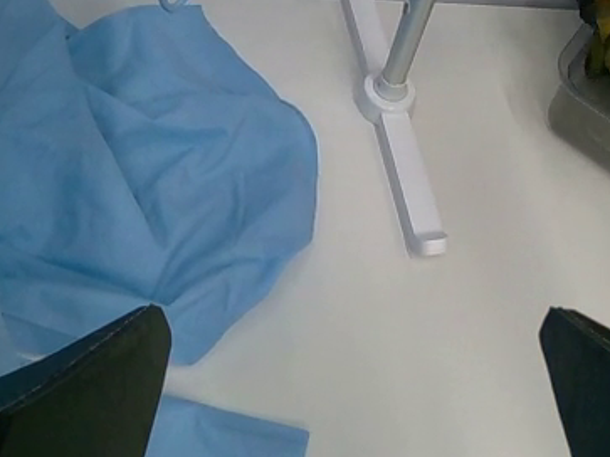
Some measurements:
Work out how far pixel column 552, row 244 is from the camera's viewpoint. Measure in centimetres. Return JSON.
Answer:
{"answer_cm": 63.7}
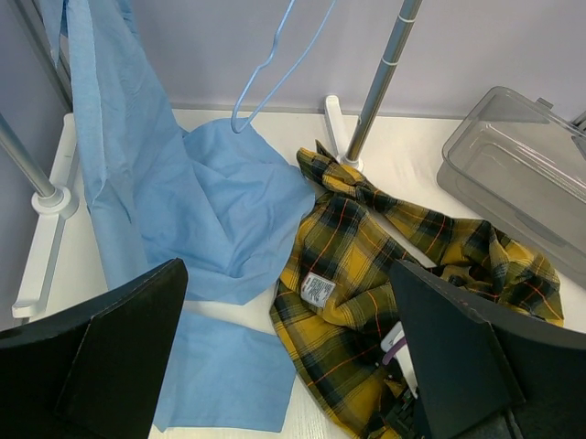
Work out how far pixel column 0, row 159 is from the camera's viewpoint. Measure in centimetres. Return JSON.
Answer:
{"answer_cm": 49.4}
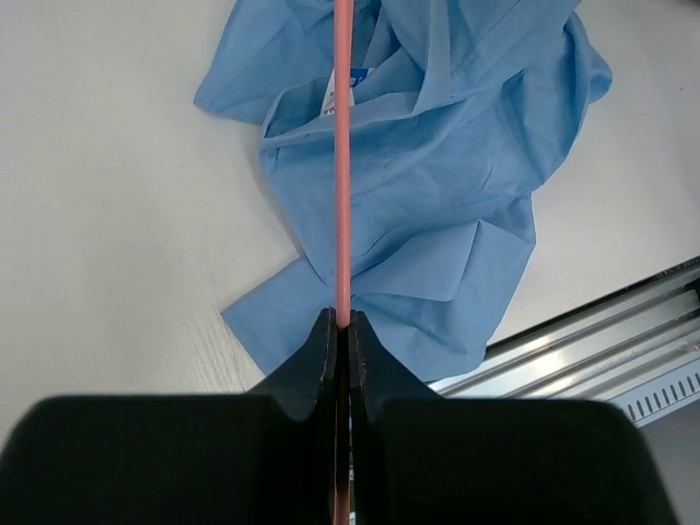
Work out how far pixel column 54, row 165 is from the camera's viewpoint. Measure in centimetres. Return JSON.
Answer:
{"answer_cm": 38.5}
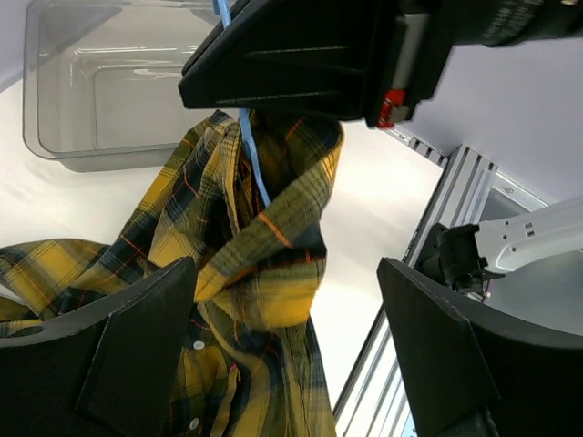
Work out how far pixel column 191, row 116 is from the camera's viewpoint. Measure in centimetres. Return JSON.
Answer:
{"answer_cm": 63.3}
